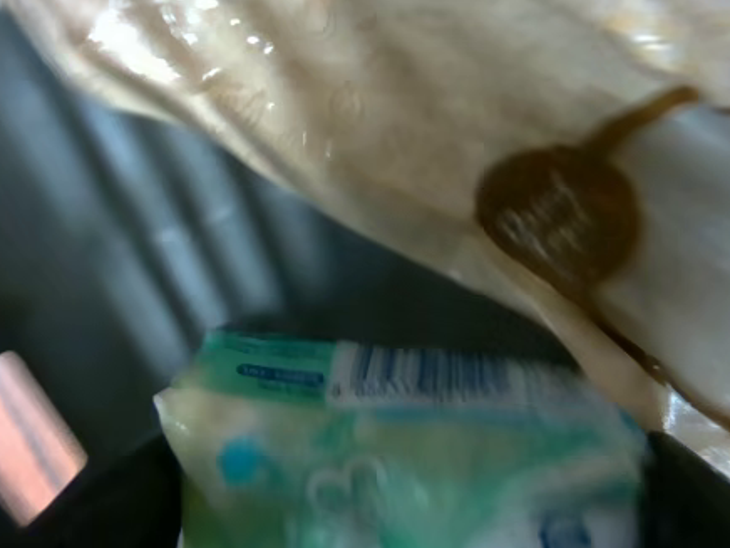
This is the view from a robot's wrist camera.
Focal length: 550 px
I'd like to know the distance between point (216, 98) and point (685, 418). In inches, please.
3.5 in
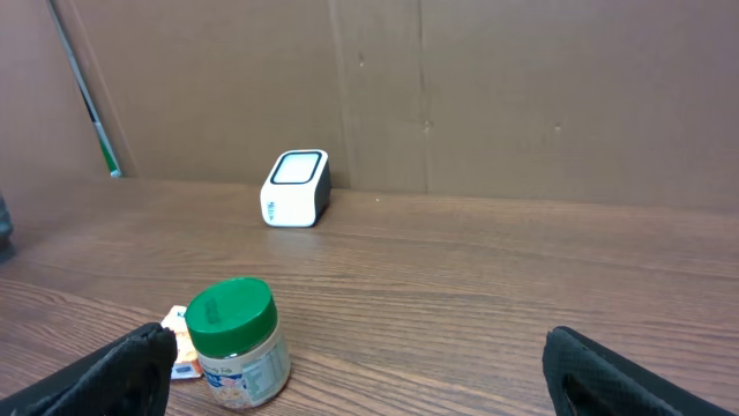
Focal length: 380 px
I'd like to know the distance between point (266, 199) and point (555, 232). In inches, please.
16.3 in
